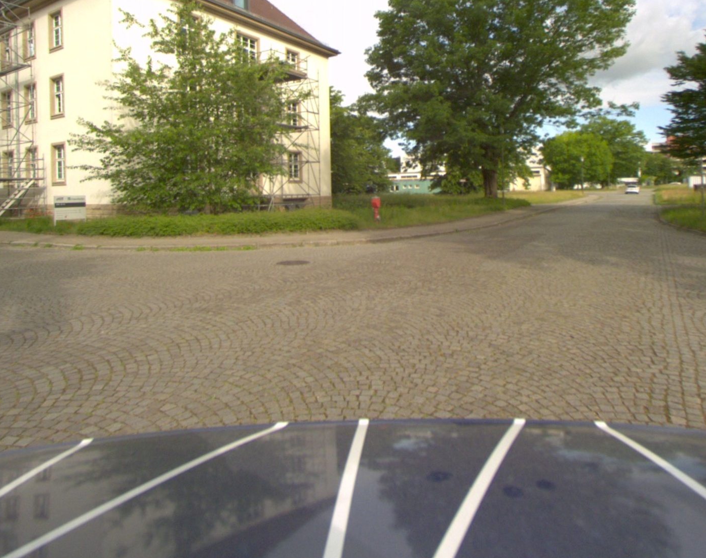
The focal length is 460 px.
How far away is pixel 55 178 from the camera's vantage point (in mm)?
24157

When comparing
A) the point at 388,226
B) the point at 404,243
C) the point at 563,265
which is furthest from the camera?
the point at 388,226

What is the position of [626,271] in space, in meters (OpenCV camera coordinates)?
(5.51, -0.17, 9.28)

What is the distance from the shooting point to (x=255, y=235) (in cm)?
1583

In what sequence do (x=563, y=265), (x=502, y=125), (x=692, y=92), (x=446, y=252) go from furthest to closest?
1. (x=502, y=125)
2. (x=692, y=92)
3. (x=446, y=252)
4. (x=563, y=265)

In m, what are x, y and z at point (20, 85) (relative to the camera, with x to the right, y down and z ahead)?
(-18.79, -10.85, 24.96)

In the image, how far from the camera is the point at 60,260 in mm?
12641

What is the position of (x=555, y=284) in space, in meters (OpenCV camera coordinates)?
(3.53, 0.07, 8.11)

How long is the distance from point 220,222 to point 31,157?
55.1 ft

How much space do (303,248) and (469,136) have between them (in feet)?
42.3

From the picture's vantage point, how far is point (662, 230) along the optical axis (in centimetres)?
1693

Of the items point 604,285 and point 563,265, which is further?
point 563,265

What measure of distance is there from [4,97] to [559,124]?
124 feet

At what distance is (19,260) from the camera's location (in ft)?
42.3

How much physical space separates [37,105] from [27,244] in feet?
41.6

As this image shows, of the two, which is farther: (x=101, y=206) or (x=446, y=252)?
(x=101, y=206)

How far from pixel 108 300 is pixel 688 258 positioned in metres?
12.1

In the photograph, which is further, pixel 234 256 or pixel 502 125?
pixel 502 125

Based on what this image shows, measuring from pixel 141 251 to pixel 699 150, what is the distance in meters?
23.7

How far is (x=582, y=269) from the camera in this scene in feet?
31.1

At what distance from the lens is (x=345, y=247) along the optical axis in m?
14.7

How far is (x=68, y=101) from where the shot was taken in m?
22.4

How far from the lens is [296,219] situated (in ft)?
54.1
